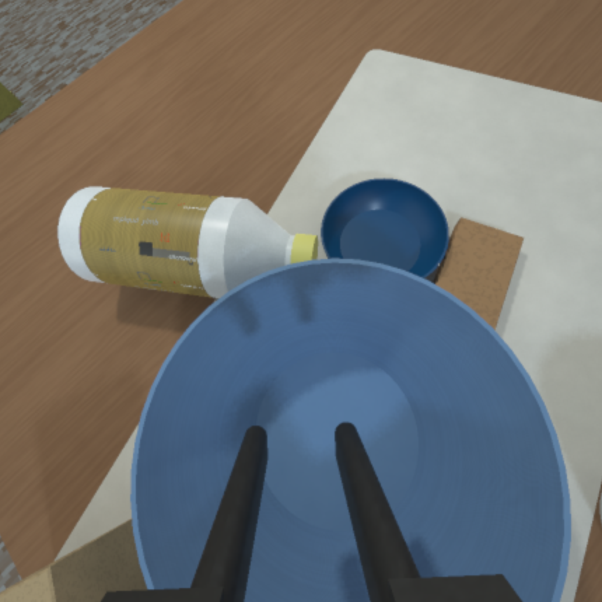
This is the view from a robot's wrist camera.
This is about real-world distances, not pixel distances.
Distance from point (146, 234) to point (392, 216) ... 7 inches
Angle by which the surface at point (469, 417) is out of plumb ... 25°
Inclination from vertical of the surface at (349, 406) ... 90°
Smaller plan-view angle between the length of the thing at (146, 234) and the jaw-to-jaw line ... 12°
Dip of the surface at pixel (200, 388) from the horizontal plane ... 67°
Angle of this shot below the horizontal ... 72°
